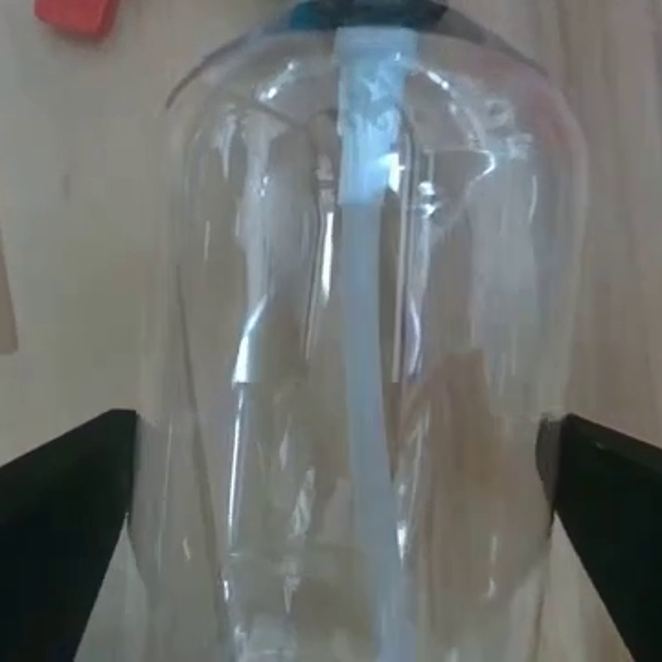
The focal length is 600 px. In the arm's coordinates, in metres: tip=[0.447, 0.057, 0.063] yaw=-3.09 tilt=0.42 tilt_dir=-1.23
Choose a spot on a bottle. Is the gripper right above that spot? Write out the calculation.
Bottle: pixel (330, 339)
Spot straight below the gripper: (337, 424)
Error right in the image ≈ -0.001 m
Error up in the image ≈ 0.018 m
Image right, in the arm's axes = (cos(yaw), sin(yaw)) = (cos(-3.09), sin(-3.09)) = (-0.999, -0.052)
Image up, in the arm's axes = (-sin(yaw), cos(yaw)) = (0.052, -0.999)
Move = error right × image right + error up × image up = -0.001 × (-0.999, -0.052) + 0.018 × (0.052, -0.999) = (0.002, -0.018) m
Goal = tip + move = (0.447, 0.057) + (0.002, -0.018) = (0.449, 0.039) m
Distance to move = √(0.002² + (-0.018)²) = 0.018 m
Lined up (within 0.02 m)? 0.018 < 0.02, so yes
